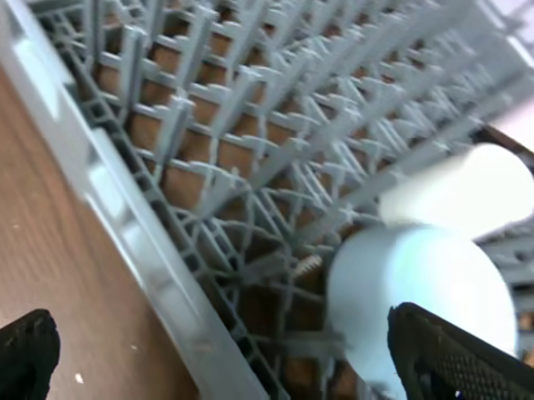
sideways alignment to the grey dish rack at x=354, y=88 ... Right: 13.2 cm
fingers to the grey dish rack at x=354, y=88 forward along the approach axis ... 29.5 cm
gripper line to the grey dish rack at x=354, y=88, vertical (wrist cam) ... Up: 1.1 cm
